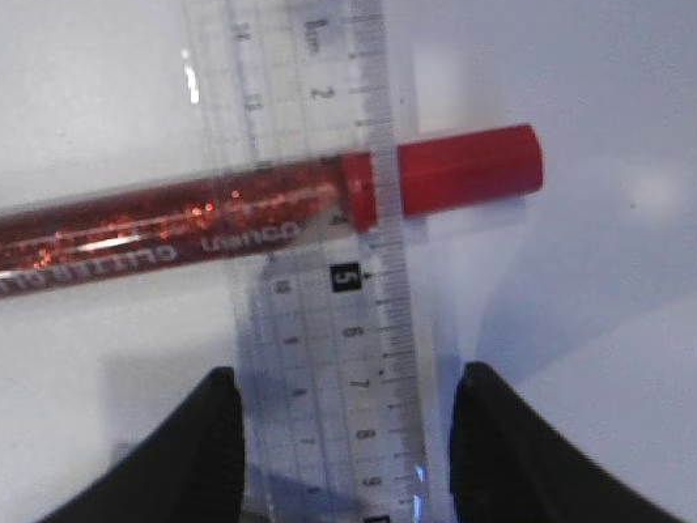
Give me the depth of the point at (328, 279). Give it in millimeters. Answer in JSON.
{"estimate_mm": 111}
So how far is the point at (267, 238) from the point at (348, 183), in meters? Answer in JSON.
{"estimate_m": 0.017}
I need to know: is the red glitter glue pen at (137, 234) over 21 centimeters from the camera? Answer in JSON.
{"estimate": false}
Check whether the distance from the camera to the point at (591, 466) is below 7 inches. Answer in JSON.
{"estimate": true}
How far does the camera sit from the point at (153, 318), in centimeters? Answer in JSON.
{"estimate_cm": 12.4}
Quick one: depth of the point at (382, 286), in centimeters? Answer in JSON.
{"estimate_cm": 11.2}
